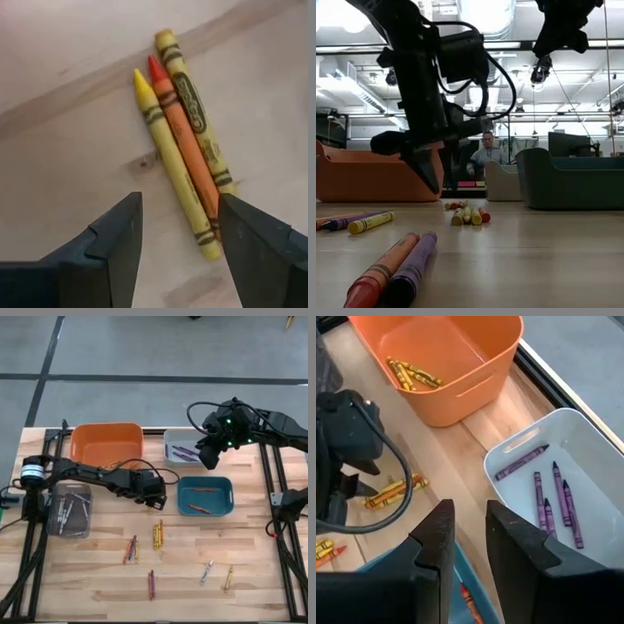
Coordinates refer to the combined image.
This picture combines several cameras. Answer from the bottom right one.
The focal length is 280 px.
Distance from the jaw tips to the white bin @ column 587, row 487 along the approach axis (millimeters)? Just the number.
246
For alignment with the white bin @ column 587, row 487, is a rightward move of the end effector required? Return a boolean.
True
